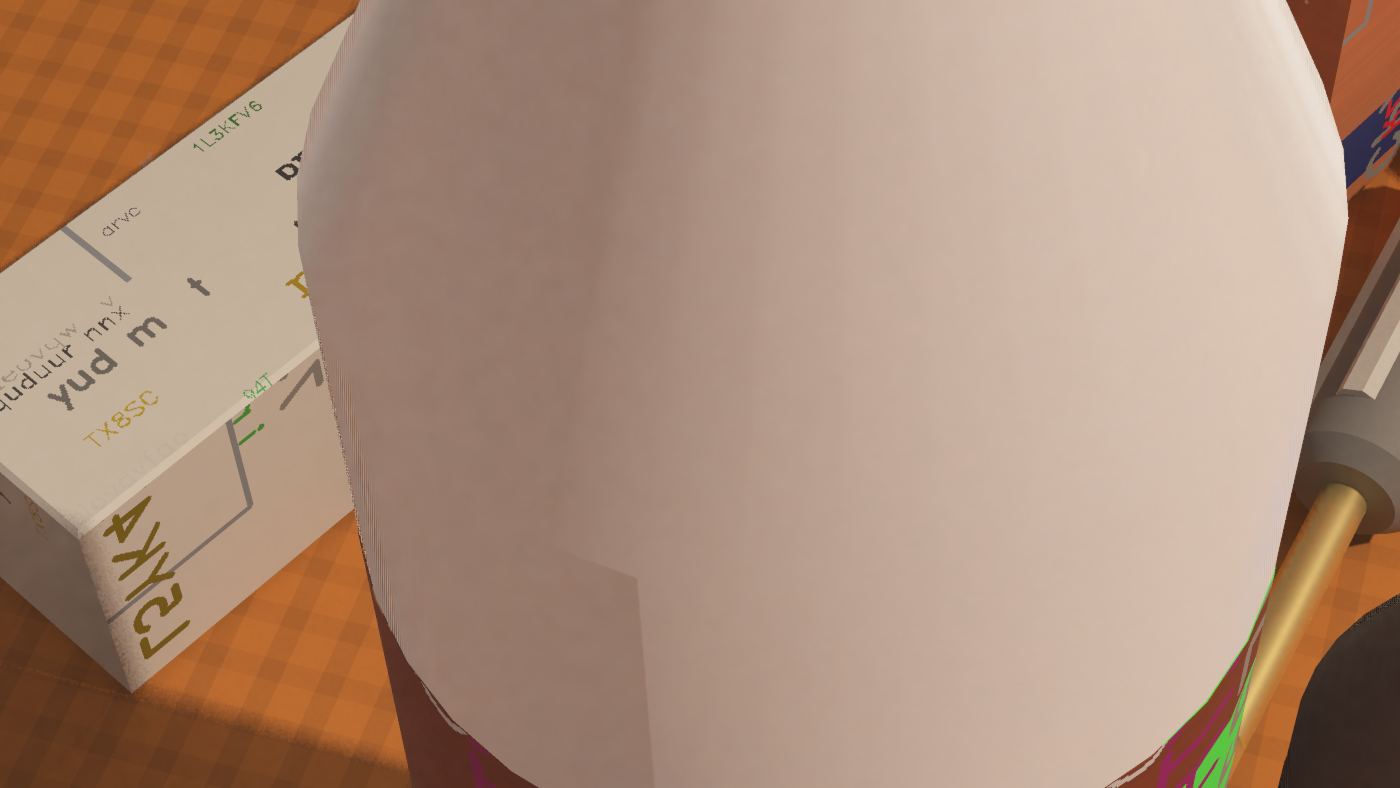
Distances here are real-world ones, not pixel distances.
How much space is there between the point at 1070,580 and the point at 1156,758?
0.035 meters

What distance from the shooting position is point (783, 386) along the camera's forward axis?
0.606 feet

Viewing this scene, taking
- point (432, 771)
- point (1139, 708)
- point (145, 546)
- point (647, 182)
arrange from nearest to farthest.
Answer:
point (647, 182) → point (1139, 708) → point (432, 771) → point (145, 546)

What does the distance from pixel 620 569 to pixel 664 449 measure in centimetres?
1.0

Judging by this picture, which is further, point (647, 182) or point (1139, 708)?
point (1139, 708)

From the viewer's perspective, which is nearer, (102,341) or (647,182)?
(647,182)

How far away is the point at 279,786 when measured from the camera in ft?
1.308

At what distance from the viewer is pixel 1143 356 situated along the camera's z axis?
0.624 feet

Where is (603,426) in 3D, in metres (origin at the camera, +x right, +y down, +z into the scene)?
(-0.006, 0.002, 0.190)

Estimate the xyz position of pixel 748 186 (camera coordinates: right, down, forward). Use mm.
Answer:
(3, -12, 178)

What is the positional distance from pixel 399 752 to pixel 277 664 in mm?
23

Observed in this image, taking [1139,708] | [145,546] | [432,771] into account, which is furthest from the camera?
[145,546]

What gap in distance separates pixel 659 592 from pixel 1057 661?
0.030 metres

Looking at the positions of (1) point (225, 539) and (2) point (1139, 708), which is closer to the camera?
(2) point (1139, 708)

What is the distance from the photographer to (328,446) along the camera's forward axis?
1.347ft

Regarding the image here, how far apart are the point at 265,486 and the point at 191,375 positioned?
0.021 m

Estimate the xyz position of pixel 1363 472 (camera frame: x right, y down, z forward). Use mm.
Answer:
(90, 11, 402)

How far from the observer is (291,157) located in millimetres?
415

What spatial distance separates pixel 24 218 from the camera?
1.514 ft

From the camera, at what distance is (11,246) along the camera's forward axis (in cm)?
45.8

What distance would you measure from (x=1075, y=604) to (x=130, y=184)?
0.242 metres

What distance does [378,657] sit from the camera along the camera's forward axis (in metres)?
0.411

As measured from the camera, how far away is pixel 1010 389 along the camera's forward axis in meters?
0.186
